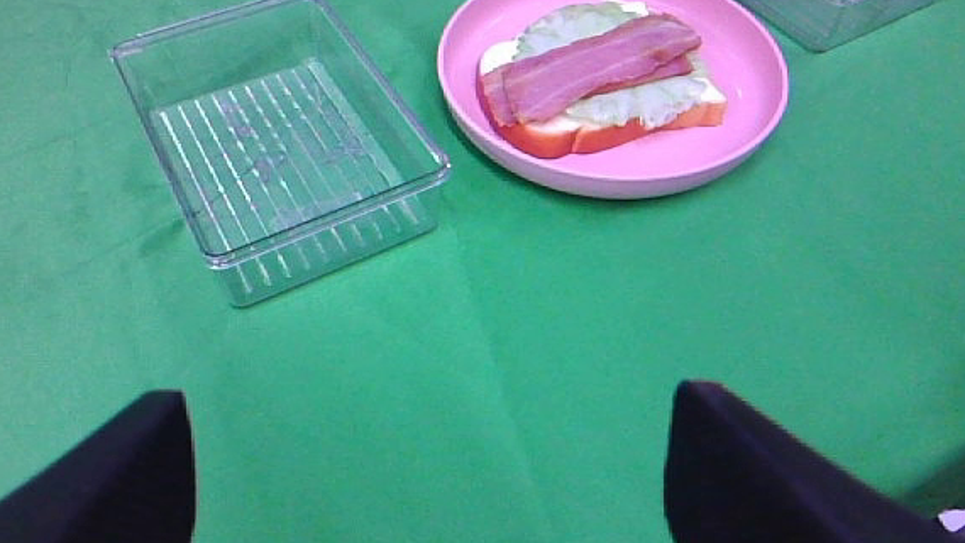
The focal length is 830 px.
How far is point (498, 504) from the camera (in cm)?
36.4
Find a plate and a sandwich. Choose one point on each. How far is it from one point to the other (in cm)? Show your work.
Plate: pixel (669, 161), depth ≈ 49.4 cm
Sandwich: pixel (596, 76), depth ≈ 50.1 cm
Gap across the image ≈ 6.6 cm
Depth gap = 50.1 − 49.4 = 0.7 cm
Distance = √(gap across the image² + depth gap²) = √(6.6² + 0.7²) = 6.6 cm
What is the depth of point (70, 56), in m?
0.573
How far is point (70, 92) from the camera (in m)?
0.548
